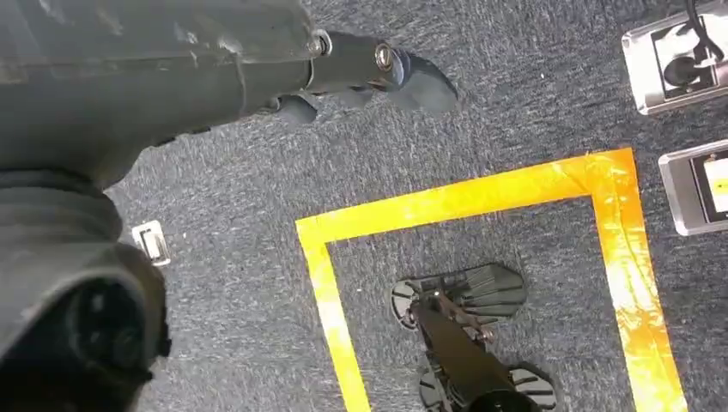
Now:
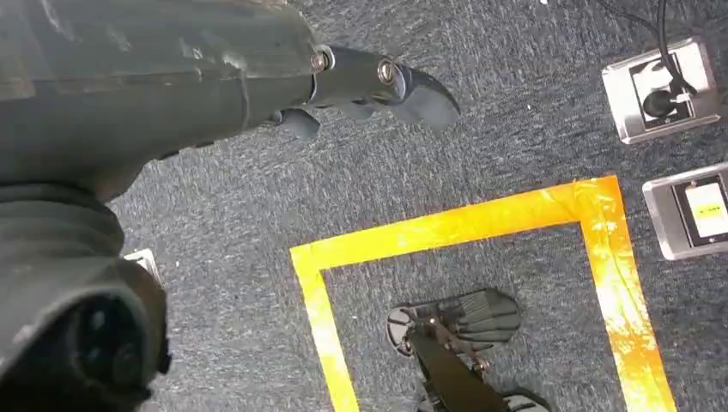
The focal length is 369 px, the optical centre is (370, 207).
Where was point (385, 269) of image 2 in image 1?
[391, 242]
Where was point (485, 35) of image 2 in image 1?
[499, 0]
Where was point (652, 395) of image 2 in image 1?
[656, 371]
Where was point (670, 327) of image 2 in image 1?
[679, 304]
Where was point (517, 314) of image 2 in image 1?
[522, 289]
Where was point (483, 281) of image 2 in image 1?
[489, 256]
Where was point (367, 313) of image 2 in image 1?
[371, 286]
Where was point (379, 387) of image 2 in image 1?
[383, 359]
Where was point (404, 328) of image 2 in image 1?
[409, 301]
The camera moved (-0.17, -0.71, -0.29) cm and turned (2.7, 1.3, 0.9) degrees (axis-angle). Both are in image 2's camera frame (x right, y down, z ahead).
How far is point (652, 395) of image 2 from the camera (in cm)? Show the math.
In image 1: (656, 371)
Lens distortion: small
With the camera's turn undone = (656, 371) rotated by (-2.7, -1.3, -0.9) degrees = (652, 385)
Parallax in y = 385 − 395 = -10 px
Pixels from centre = 385 − 207 = 178 px
Depth = (focal length × move down − pixels from centre × move ahead) / parallax = (369 × (-0.71) − 178 × (-0.29)) / (-10) = (-261.99 − (-51.62)) / (-10) = -210.37 / (-10) = 21.0 cm
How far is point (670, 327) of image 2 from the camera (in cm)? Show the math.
In image 1: (679, 304)
Lens distortion: small
With the camera's turn undone = (679, 304) rotated by (-2.7, -1.3, -0.9) degrees = (671, 316)
Parallax in y = 316 − 327 = -11 px
Pixels from centre = 316 − 207 = 109 px
Depth = (focal length × move down − pixels from centre × move ahead) / parallax = (369 × (-0.71) − 109 × (-0.29)) / (-11) = (-261.99 − (-31.61)) / (-11) = -230.38 / (-11) = 20.9 cm
